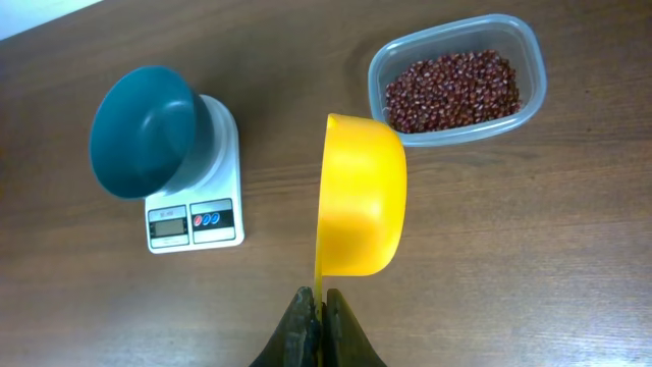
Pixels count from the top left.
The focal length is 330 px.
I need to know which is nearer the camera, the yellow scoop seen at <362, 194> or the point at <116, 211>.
The yellow scoop seen at <362, 194>

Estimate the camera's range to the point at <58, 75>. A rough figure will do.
~63 centimeters

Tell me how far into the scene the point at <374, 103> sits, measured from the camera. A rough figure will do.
~34 centimeters

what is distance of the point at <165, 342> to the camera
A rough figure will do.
~46 centimeters

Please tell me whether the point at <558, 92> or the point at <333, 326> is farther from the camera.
The point at <558, 92>

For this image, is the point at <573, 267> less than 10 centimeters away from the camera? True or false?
False

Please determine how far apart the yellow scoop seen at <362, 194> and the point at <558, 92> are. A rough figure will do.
~37 centimeters

